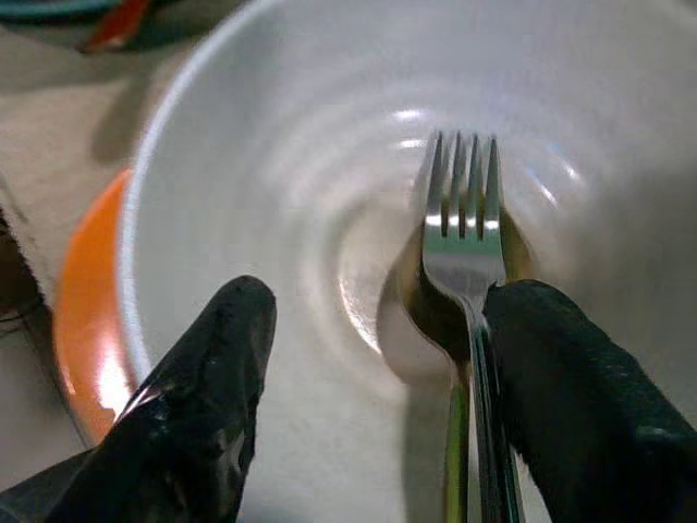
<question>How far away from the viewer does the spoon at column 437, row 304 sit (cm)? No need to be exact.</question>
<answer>~14 cm</answer>
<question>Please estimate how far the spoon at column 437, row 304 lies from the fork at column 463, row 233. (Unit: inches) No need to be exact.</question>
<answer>~1 in</answer>
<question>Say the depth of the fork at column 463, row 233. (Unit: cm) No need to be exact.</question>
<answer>~14 cm</answer>
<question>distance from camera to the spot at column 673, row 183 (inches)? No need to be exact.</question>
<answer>~5 in</answer>
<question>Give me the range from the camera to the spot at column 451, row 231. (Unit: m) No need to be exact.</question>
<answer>~0.14 m</answer>
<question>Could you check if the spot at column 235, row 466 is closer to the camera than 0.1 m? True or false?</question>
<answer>true</answer>
